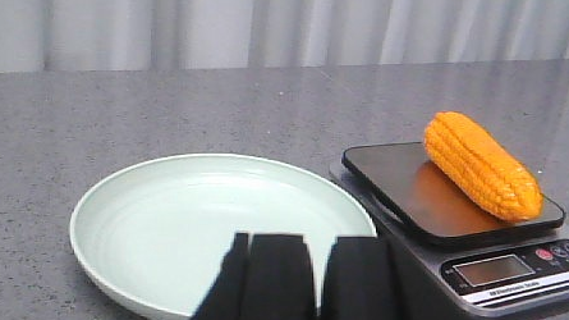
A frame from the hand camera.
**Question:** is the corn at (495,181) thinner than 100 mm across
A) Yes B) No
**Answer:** A

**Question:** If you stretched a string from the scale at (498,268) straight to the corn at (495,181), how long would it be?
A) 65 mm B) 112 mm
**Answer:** A

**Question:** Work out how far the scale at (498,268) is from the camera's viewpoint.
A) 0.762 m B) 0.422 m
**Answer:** B

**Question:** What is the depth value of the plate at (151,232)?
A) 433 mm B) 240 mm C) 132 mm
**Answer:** A

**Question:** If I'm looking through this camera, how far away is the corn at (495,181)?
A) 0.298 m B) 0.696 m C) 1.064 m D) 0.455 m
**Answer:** D

